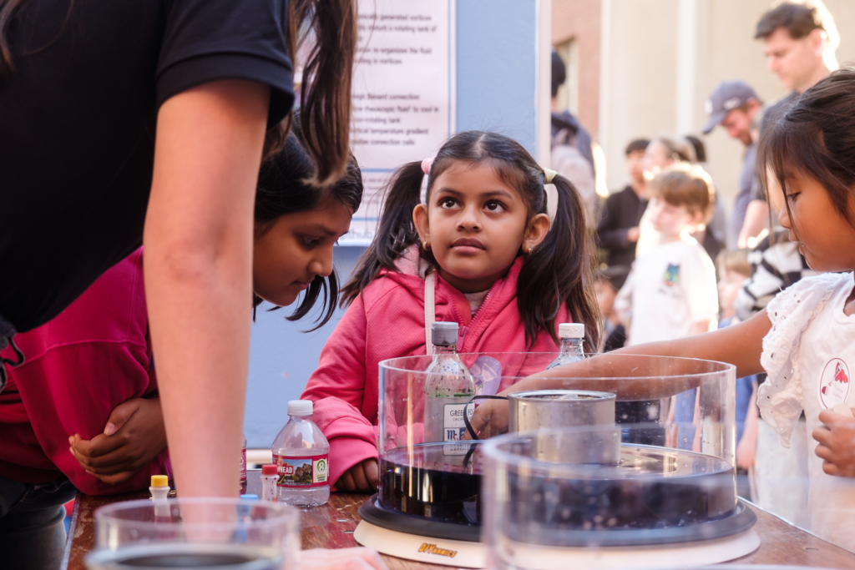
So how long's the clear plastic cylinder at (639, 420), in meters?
About 0.327 meters
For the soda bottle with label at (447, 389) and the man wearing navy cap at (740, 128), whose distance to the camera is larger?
The man wearing navy cap
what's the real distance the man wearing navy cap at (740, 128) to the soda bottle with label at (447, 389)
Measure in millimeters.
About 3022 millimeters
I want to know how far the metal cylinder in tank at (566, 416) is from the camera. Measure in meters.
About 1.038 meters
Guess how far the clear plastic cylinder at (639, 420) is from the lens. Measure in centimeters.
About 112.0 centimeters
